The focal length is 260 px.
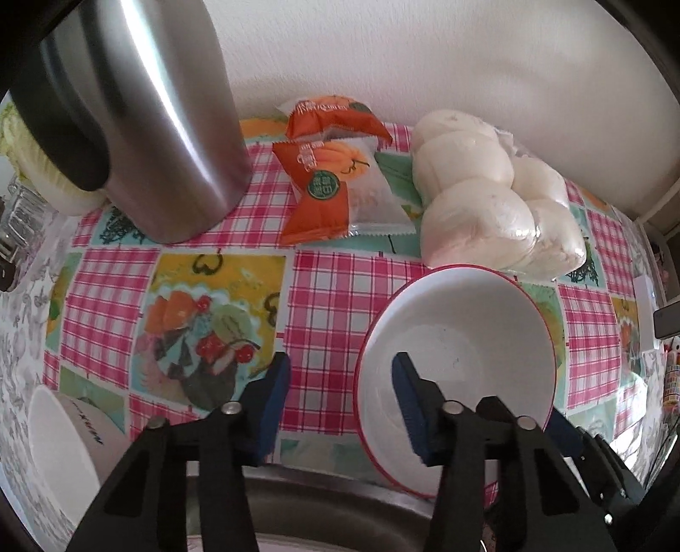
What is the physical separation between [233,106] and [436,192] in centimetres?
16.4

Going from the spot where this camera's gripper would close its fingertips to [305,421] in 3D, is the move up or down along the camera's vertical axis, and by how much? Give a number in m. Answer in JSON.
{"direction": "down", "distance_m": 0.046}

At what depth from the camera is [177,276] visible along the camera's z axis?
0.580 feet

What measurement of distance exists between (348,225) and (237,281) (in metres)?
0.087

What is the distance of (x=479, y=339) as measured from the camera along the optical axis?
5.99 inches

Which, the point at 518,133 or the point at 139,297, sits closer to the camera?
the point at 139,297

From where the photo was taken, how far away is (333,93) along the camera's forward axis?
24.0 centimetres

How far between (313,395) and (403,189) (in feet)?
0.586

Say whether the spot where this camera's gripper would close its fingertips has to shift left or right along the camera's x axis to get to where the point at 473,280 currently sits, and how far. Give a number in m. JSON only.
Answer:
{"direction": "right", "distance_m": 0.068}

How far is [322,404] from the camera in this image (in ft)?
0.500

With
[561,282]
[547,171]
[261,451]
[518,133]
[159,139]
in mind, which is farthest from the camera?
[518,133]

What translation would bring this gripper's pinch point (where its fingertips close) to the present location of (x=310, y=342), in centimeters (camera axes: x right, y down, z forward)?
(-1.8, -0.3, 3.4)

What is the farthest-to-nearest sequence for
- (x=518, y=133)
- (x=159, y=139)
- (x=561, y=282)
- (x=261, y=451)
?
1. (x=518, y=133)
2. (x=561, y=282)
3. (x=159, y=139)
4. (x=261, y=451)

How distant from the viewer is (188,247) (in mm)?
187

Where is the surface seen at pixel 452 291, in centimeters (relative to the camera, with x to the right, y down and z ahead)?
(5.9, 0.0, 12.8)

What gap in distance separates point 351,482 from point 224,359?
113 mm

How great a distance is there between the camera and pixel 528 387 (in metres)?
0.112

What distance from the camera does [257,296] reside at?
0.568ft

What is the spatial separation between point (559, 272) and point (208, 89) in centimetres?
28.7

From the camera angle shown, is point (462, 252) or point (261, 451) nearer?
point (261, 451)

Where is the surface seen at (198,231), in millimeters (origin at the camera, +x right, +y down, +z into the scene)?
(-114, -49, 186)

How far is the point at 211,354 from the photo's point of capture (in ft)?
0.517

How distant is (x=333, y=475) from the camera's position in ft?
0.288

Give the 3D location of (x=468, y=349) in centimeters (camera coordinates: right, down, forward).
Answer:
(9.1, 4.1, 16.4)

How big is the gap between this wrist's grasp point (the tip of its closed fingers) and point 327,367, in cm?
3.3

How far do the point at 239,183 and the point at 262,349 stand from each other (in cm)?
13.5
